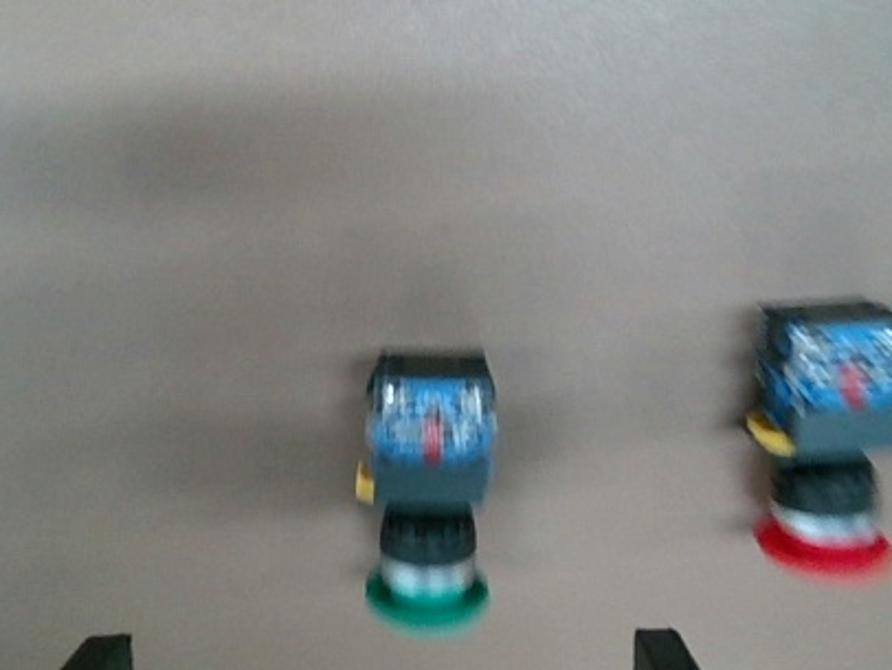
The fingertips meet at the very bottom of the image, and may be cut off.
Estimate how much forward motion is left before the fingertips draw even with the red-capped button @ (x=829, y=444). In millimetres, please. 73 millimetres
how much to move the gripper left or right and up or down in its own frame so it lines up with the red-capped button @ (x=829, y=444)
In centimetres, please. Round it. right by 12 centimetres, up by 2 centimetres
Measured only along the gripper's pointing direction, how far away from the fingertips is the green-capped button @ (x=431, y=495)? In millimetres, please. 79 millimetres
